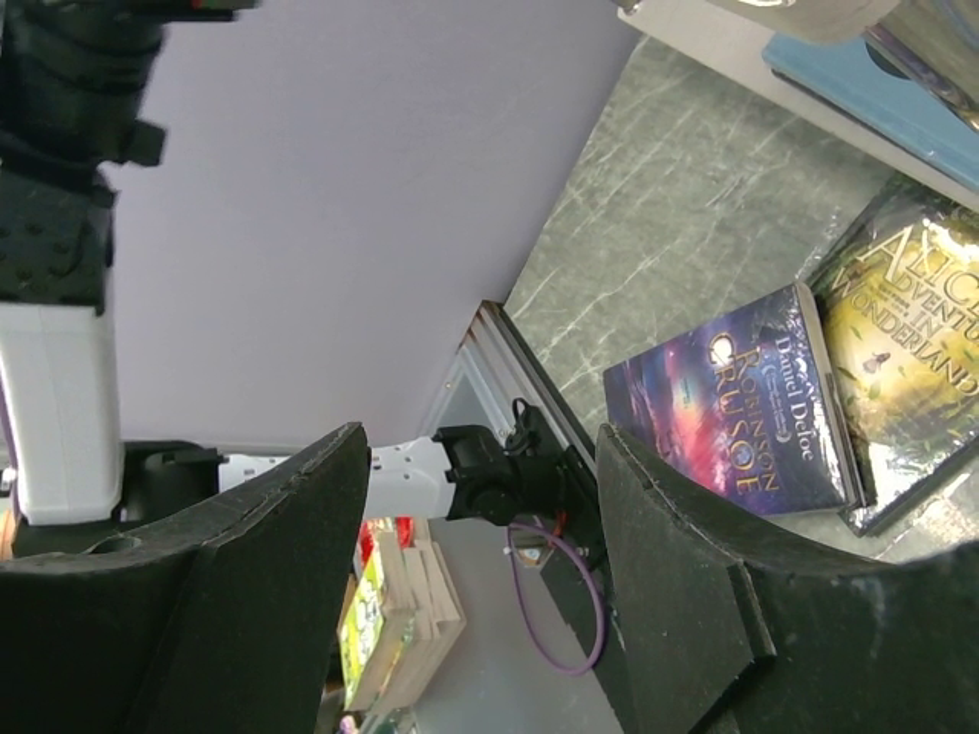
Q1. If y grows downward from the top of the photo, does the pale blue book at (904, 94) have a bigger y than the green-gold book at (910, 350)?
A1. no

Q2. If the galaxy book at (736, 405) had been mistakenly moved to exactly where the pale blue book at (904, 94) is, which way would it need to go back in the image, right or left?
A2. left

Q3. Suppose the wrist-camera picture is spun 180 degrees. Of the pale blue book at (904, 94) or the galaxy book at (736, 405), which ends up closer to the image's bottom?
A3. the pale blue book

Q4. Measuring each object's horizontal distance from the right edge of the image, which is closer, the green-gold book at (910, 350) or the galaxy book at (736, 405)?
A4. the green-gold book

